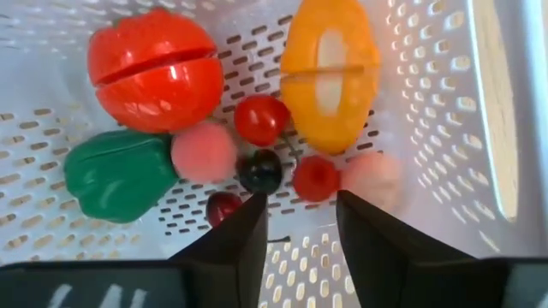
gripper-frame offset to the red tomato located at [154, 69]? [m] Left: 0.059 m; up: 0.049 m; forward: 0.016 m.
